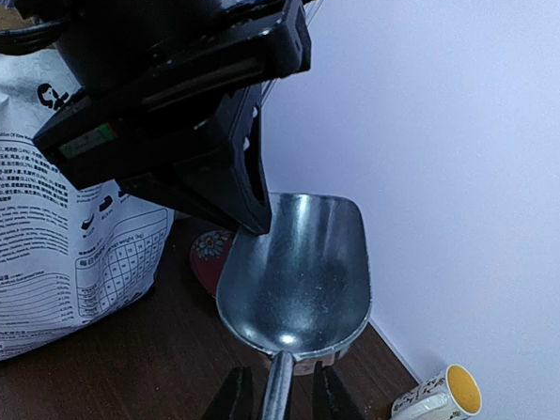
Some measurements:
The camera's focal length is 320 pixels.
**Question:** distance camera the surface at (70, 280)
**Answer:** Approximately 0.21 m

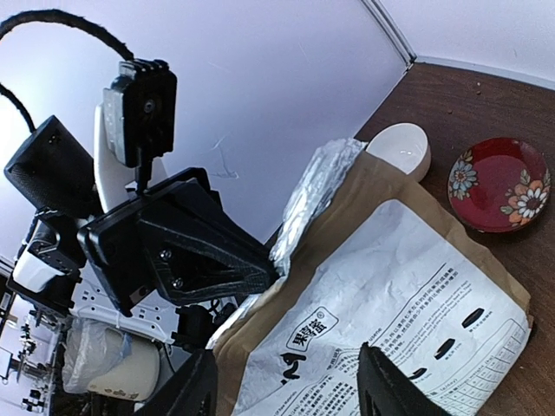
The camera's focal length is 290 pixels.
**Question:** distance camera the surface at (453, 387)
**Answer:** Approximately 0.17 m

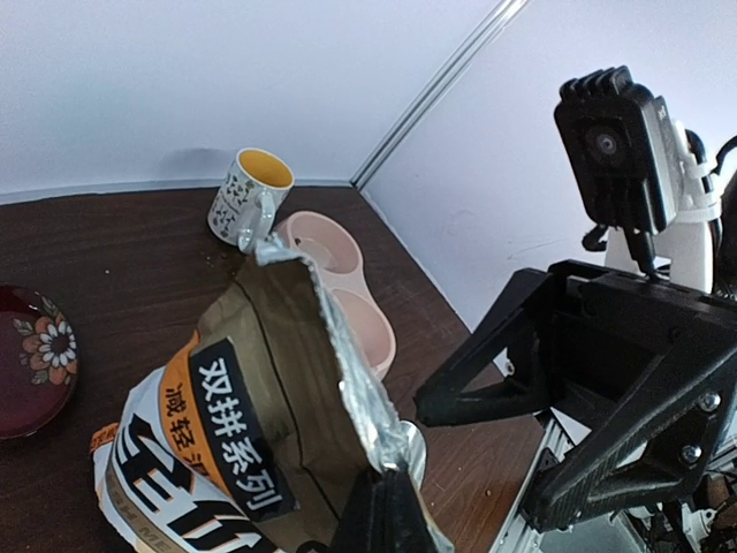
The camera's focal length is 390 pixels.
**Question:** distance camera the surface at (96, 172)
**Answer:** Approximately 0.43 m

